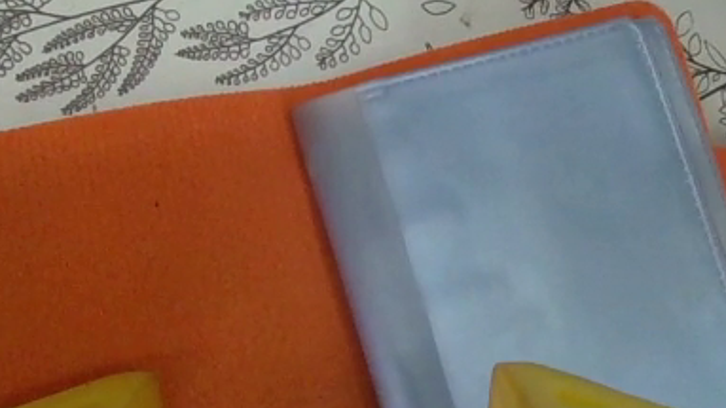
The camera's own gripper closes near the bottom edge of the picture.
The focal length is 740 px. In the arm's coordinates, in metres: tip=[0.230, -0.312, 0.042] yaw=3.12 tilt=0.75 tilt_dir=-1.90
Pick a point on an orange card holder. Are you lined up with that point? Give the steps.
Orange card holder: pixel (42, 266)
Spot straight below the gripper: (298, 394)
Offset right in the image ~ -0.036 m
Offset up in the image ~ 0.018 m
Image right, in the arm's axes = (cos(yaw), sin(yaw)) = (cos(3.12), sin(3.12)) = (-1.000, 0.022)
Image up, in the arm's axes = (-sin(yaw), cos(yaw)) = (-0.022, -1.000)
Move = offset right * image right + offset up * image up = -0.036 * (-1.000, 0.022) + 0.018 * (-0.022, -1.000) = (0.036, -0.019) m
Goal = tip + move = (0.230, -0.312) + (0.036, -0.019) = (0.266, -0.331) m
Distance to move = sqrt(0.036**2 + (-0.019)**2) = 0.041 m
Lined up (within 0.02 m)? 0.041 >= 0.02, so no
